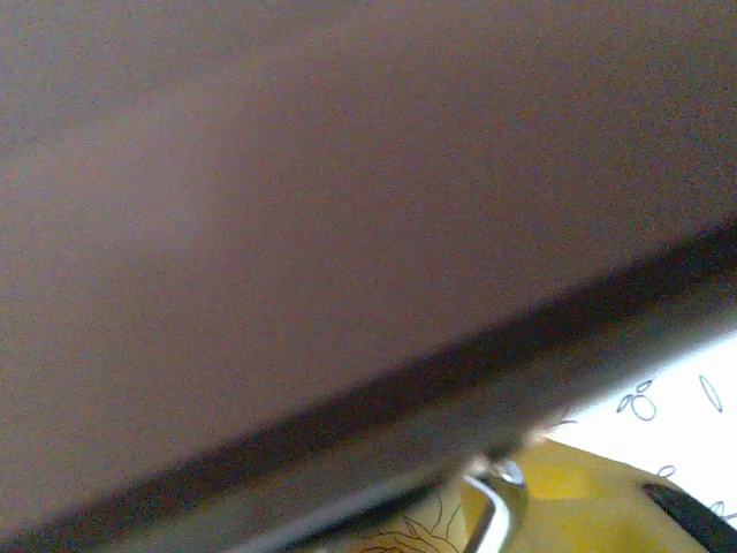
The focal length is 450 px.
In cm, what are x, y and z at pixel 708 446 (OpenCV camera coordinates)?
(7.0, 3.5, 9.3)

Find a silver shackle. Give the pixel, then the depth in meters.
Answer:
(498, 506), 0.061 meters

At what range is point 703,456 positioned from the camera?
0.304 feet

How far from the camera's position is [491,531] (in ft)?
0.212

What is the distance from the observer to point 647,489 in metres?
0.063

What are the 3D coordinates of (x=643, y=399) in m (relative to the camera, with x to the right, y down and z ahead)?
(0.058, 0.026, 0.095)

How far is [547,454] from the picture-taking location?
0.074 m

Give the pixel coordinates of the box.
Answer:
[288,207]

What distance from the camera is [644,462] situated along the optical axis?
93 mm

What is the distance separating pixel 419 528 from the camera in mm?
93

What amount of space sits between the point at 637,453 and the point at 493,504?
4.9cm

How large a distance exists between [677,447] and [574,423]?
0.072 ft

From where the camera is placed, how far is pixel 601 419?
0.095 metres

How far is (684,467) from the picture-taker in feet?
0.304
